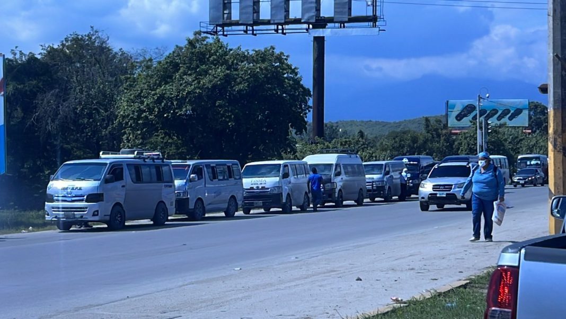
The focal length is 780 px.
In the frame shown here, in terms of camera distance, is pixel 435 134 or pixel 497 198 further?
pixel 435 134

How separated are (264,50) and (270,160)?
6.14 meters

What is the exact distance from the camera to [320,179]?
3077cm

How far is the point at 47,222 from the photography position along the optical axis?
984 inches

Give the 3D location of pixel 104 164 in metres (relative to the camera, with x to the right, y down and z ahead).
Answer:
(-4.91, 0.15, 21.38)

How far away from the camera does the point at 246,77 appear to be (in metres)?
40.7

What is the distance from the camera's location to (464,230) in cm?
1931

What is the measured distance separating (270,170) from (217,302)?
66.2 feet

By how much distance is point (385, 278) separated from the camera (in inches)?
445

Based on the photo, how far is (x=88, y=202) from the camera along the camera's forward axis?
67.1ft

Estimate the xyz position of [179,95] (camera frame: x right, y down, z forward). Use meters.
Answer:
(-5.31, -3.30, 40.12)

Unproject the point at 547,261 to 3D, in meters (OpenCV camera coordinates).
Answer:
(1.35, 0.52, 3.98)

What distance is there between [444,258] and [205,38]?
3261 cm

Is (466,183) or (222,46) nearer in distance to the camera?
(466,183)

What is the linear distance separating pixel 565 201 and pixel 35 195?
43403mm

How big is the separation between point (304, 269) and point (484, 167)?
491 centimetres

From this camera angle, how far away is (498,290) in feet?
13.6

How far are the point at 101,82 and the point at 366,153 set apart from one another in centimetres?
1875

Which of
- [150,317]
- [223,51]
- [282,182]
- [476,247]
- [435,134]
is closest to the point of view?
[150,317]

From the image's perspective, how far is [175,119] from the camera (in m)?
41.3

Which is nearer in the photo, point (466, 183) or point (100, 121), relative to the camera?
point (466, 183)

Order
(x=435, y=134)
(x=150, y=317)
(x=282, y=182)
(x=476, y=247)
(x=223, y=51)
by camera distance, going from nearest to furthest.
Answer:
(x=150, y=317)
(x=476, y=247)
(x=282, y=182)
(x=223, y=51)
(x=435, y=134)

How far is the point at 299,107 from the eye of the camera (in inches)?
1705
